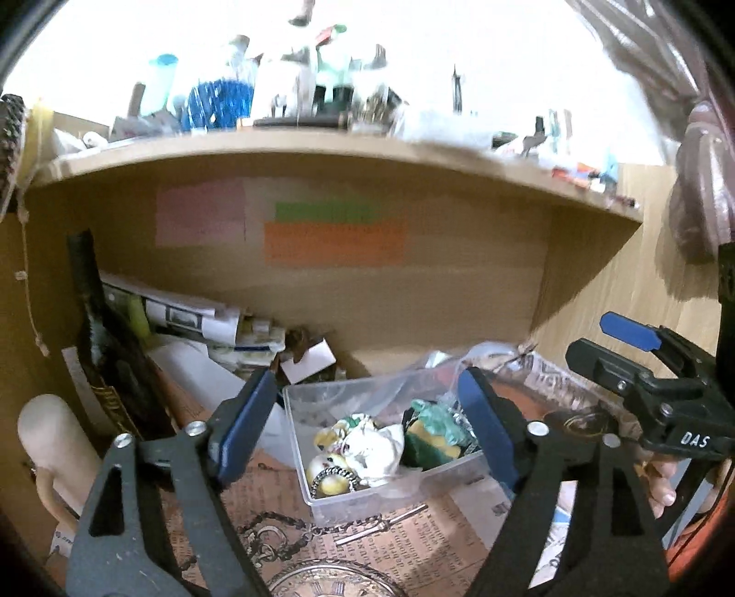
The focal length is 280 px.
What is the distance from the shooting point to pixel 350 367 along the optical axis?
47.1 centimetres

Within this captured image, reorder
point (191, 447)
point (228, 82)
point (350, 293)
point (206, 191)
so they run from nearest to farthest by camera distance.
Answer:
point (191, 447) < point (228, 82) < point (206, 191) < point (350, 293)

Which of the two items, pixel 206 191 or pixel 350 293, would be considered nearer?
pixel 206 191

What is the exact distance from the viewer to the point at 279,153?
169 mm

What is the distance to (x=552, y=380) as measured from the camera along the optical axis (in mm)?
461

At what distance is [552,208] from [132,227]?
2.432ft

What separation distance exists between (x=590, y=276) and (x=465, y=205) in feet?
0.854

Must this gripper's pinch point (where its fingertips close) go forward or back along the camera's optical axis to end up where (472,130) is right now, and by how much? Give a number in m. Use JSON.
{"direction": "forward", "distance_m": 0.029}

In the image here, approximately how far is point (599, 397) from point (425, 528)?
14.80 inches

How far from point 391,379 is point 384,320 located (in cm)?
12.2

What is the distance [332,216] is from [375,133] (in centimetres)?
22.6

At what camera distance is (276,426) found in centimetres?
31.7

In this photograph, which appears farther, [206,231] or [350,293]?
[350,293]

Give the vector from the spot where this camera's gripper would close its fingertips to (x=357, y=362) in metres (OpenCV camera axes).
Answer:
(-0.017, 0.076, 0.342)

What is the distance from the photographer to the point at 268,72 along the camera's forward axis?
158 millimetres

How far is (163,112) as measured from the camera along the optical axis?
0.488 feet

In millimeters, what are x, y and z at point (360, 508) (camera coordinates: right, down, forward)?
(-7, 194, 205)

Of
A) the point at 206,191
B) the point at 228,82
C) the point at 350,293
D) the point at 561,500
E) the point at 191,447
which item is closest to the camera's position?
the point at 191,447

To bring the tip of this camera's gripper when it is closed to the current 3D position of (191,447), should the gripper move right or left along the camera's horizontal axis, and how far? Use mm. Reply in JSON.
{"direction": "left", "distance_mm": 50}

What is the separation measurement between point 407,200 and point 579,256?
1.087 feet

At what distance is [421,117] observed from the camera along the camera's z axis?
0.496 ft

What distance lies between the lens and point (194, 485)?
0.048m

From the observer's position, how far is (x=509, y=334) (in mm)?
535

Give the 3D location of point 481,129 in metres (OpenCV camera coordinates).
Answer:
(0.079, -0.116, 0.160)

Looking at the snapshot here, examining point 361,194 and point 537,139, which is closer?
point 537,139

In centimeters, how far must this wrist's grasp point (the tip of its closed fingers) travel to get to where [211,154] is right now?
17.2

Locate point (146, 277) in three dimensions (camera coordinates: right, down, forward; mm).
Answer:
(-344, -31, 340)
